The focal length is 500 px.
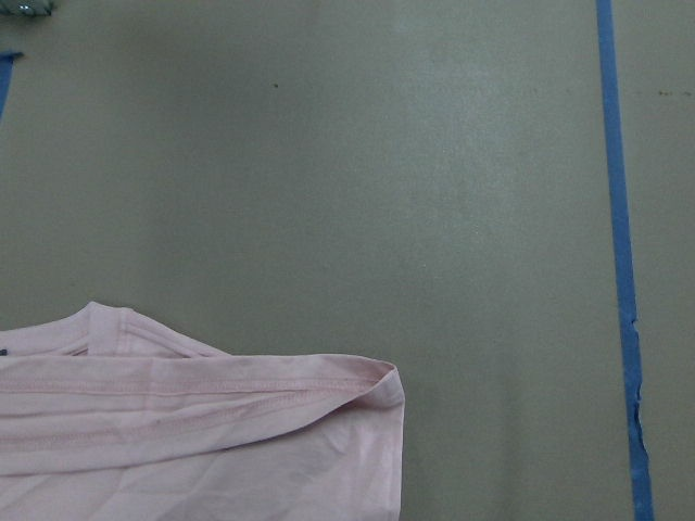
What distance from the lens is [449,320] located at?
0.289m

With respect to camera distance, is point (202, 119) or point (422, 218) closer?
point (422, 218)

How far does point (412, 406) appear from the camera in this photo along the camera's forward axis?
0.911ft

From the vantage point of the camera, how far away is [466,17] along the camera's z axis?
33.8 centimetres

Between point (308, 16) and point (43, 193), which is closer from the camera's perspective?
point (43, 193)

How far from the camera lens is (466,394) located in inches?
10.97

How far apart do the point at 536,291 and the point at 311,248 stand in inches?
5.30

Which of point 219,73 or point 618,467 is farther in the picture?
point 219,73

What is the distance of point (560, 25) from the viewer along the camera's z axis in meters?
0.334

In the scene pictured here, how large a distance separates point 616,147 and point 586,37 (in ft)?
0.263

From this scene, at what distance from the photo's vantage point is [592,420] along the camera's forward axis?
273 millimetres

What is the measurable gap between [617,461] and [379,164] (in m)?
0.214

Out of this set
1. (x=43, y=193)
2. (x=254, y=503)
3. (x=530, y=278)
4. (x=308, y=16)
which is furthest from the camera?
(x=308, y=16)

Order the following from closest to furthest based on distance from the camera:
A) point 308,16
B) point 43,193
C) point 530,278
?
1. point 530,278
2. point 43,193
3. point 308,16

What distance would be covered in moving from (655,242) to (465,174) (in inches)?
4.64

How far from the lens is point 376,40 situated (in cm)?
33.6

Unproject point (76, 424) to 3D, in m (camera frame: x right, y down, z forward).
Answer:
(-0.152, 0.093, 0.280)

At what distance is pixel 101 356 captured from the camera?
0.946 ft

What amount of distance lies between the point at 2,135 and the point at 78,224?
86 mm

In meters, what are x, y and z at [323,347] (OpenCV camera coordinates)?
(-0.015, 0.051, 0.287)

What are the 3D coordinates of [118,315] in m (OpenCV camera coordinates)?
(-0.135, 0.033, 0.294)

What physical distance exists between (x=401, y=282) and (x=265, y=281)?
3.16 inches

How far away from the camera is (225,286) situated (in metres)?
0.298
